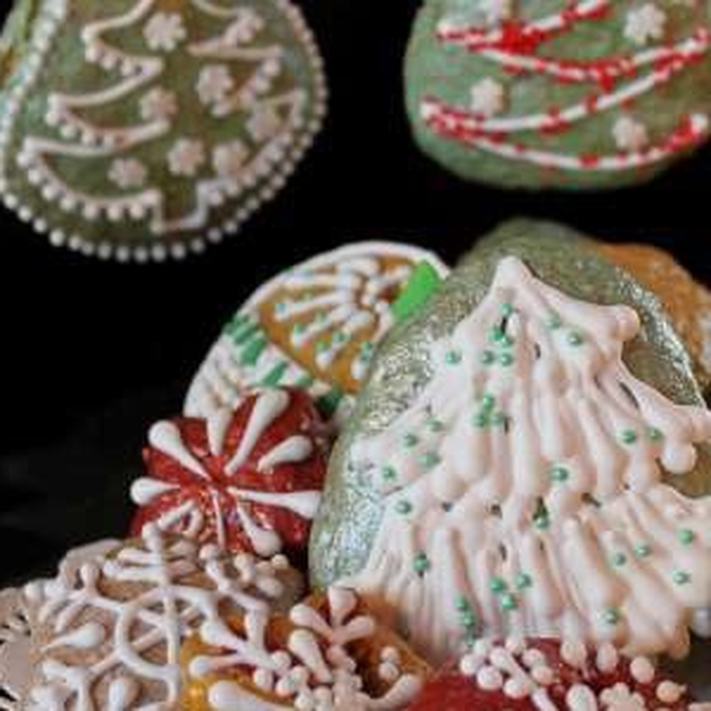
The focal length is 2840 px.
<question>How long is the round cookie located at (311, 328) in actual size? I need it in mm. Roughly is fine.</question>
<answer>65 millimeters</answer>
<question>Report the depth value at the green gingerbread cookie located at (529, 463). I need it in mm. Roughly is fine.</question>
<answer>545 millimeters</answer>
